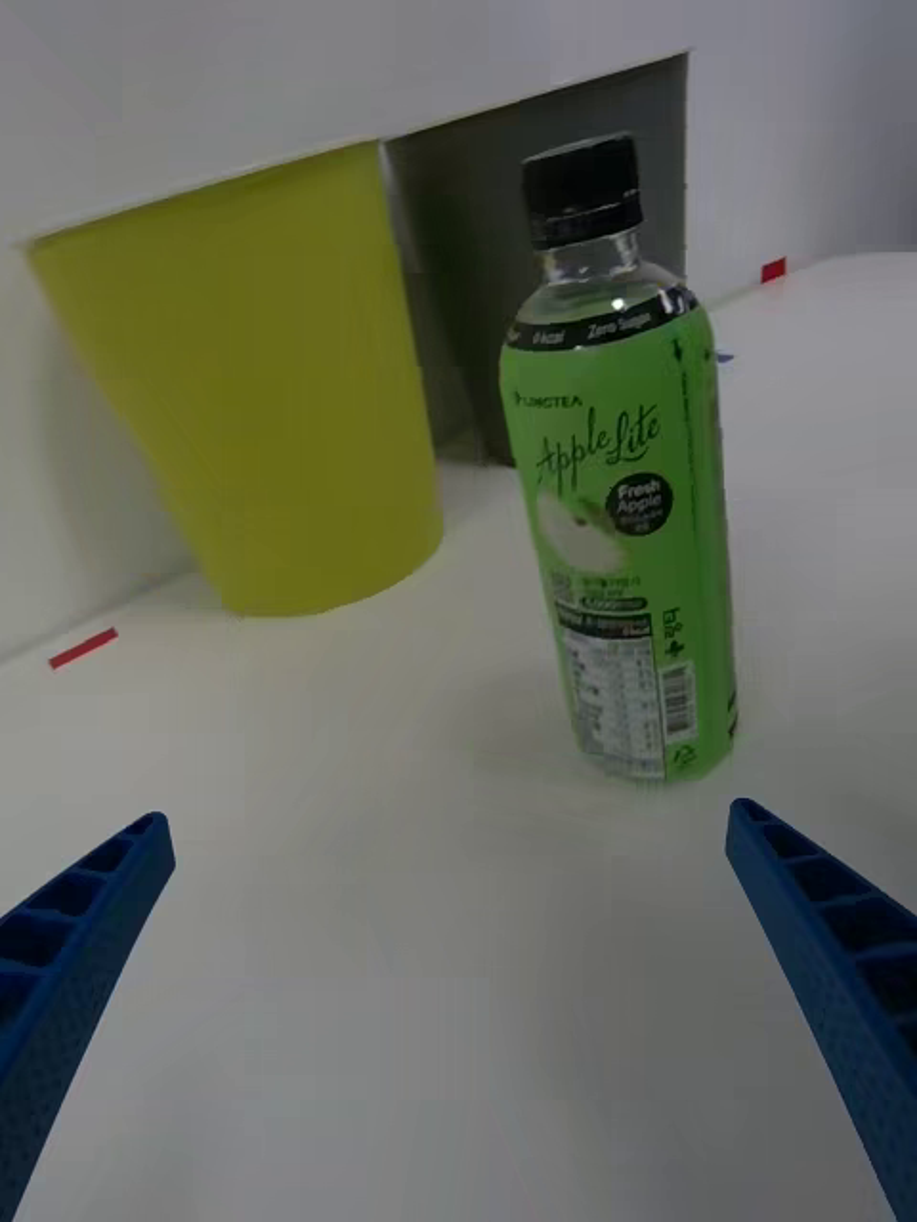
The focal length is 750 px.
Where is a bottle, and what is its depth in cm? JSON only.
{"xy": [610, 392], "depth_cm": 19.6}
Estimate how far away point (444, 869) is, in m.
0.266
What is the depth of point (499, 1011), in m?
0.216
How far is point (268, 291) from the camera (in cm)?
34.9
